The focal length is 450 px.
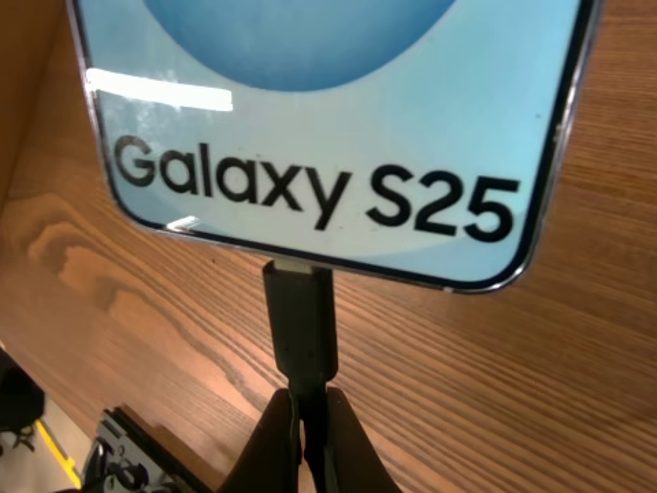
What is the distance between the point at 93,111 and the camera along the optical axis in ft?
0.238

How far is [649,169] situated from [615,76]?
0.066m

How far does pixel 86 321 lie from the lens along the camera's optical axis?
0.534 m

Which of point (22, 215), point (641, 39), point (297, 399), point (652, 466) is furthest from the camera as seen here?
point (22, 215)

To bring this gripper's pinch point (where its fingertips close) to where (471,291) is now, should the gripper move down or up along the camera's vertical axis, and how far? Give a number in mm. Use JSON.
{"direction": "up", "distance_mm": 28}

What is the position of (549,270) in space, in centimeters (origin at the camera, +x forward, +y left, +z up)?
(29.6, -14.5, -1.6)

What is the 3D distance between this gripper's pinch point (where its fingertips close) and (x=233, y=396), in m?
0.343

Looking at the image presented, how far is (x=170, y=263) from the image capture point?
0.473 m

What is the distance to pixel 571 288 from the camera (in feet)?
0.949

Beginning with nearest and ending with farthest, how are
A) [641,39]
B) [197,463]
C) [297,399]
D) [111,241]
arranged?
1. [297,399]
2. [641,39]
3. [197,463]
4. [111,241]

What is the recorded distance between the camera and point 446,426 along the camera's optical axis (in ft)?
1.033

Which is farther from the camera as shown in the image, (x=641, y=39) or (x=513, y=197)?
(x=641, y=39)

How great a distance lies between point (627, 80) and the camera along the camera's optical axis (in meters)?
0.289

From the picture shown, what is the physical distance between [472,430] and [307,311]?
0.883 feet

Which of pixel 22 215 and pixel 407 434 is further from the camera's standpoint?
pixel 22 215

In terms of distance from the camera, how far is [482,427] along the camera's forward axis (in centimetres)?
30.4

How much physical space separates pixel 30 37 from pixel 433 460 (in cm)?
74.8

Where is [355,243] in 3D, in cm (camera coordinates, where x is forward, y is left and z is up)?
(6.5, -0.4, 0.1)

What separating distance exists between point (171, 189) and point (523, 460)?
0.993 feet

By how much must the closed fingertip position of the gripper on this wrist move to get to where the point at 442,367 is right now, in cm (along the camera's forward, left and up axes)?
(22.7, -8.6, -5.2)

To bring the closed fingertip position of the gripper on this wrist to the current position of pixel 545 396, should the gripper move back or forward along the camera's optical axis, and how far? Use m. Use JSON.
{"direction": "forward", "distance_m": 0.194}

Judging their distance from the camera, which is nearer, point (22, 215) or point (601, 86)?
point (601, 86)

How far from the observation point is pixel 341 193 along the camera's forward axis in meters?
0.063

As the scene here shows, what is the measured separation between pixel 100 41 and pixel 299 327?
6.0cm

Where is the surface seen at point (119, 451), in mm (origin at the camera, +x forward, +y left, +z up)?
(438, 211, -207)

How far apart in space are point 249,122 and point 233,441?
0.401 metres

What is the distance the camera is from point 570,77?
0.160 feet
